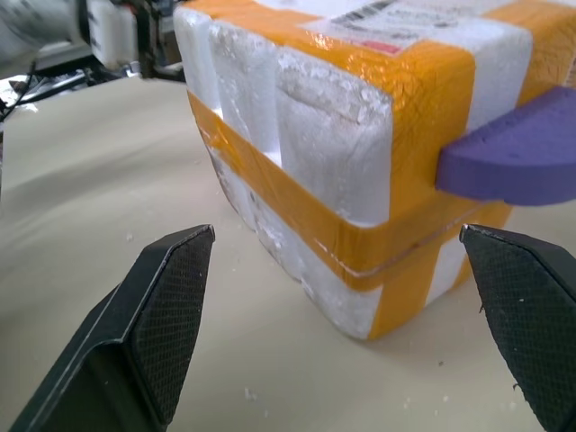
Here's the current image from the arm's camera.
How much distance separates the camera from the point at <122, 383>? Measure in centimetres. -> About 6.0 centimetres.
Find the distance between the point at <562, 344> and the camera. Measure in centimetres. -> About 6.6 centimetres.
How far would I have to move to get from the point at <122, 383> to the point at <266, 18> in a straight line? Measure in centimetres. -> About 19.8 centimetres.
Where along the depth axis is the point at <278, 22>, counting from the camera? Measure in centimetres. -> About 18.6 centimetres.
